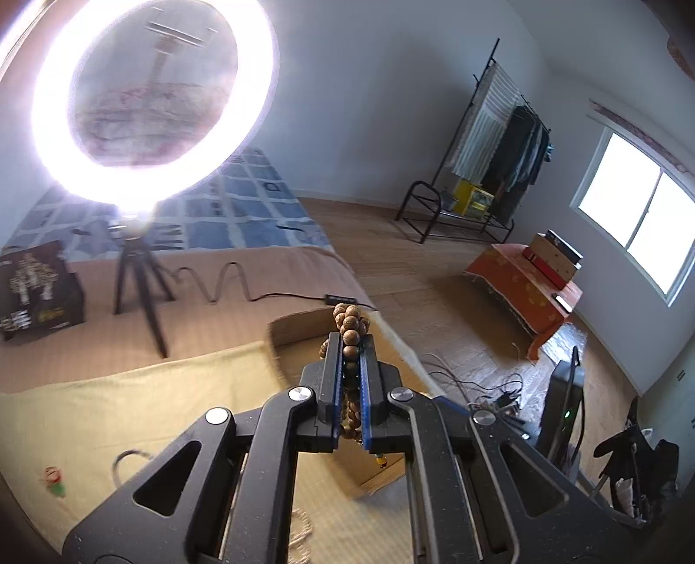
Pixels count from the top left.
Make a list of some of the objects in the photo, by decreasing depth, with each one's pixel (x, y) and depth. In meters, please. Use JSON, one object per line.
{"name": "metal clothes rack", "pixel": [489, 229], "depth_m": 2.931}
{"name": "yellow box", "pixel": [473, 201], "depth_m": 1.961}
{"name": "cardboard box", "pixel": [541, 247], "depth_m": 1.479}
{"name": "orange tablecloth", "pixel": [525, 288], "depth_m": 1.303}
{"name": "cardboard box", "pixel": [295, 340], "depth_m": 0.396}

